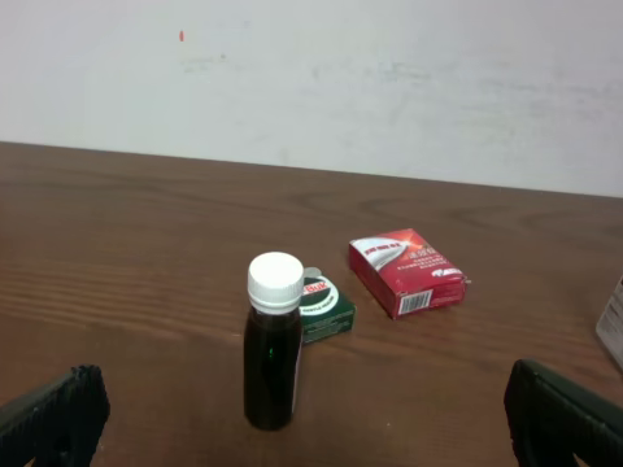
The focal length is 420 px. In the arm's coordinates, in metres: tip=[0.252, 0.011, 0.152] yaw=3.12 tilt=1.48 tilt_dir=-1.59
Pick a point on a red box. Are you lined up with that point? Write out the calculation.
Red box: at (415, 283)
Spot straight below the gripper: below the image
Error right in the image ≈ 0.110 m
Error up in the image ≈ 0.213 m
Image right, in the arm's axes = (cos(yaw), sin(yaw)) = (cos(3.12), sin(3.12)) = (-1.000, 0.022)
Image up, in the arm's axes = (-sin(yaw), cos(yaw)) = (-0.022, -1.000)
Move = error right × image right + error up × image up = 0.110 × (-1.000, 0.022) + 0.213 × (-0.022, -1.000) = (-0.115, -0.211) m
Goal = tip + move = (0.252, 0.011) + (-0.115, -0.211) = (0.137, -0.200) m
Distance to move = √((-0.115)² + (-0.211)²) = 0.240 m
Lined up (within 0.02 m)? 0.240 ≥ 0.02, so no
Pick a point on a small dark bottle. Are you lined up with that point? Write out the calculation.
Small dark bottle: at (274, 274)
Spot straight below the gripper: below the image
Error right in the image ≈ -0.006 m
Error up in the image ≈ 0.109 m
Image right, in the arm's axes = (cos(yaw), sin(yaw)) = (cos(3.12), sin(3.12)) = (-1.000, 0.022)
Image up, in the arm's axes = (-sin(yaw), cos(yaw)) = (-0.022, -1.000)
Move = error right × image right + error up × image up = -0.006 × (-1.000, 0.022) + 0.109 × (-0.022, -1.000) = (0.004, -0.109) m
Goal = tip + move = (0.252, 0.011) + (0.004, -0.109) = (0.256, -0.098) m
Distance to move = √(0.004² + (-0.109)²) = 0.109 m
Lined up (within 0.02 m)? 0.109 ≥ 0.02, so no
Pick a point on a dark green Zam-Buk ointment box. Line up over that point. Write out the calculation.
Dark green Zam-Buk ointment box: at (326, 309)
Spot straight below the gripper: below the image
Error right in the image ≈ 0.035 m
Error up in the image ≈ 0.183 m
Image right, in the arm's axes = (cos(yaw), sin(yaw)) = (cos(3.12), sin(3.12)) = (-1.000, 0.022)
Image up, in the arm's axes = (-sin(yaw), cos(yaw)) = (-0.022, -1.000)
Move = error right × image right + error up × image up = 0.035 × (-1.000, 0.022) + 0.183 × (-0.022, -1.000) = (-0.039, -0.182) m
Goal = tip + move = (0.252, 0.011) + (-0.039, -0.182) = (0.213, -0.171) m
Distance to move = √((-0.039)² + (-0.182)²) = 0.186 m
Lined up before the move (within 0.02 m)? 0.186 ≥ 0.02, so no
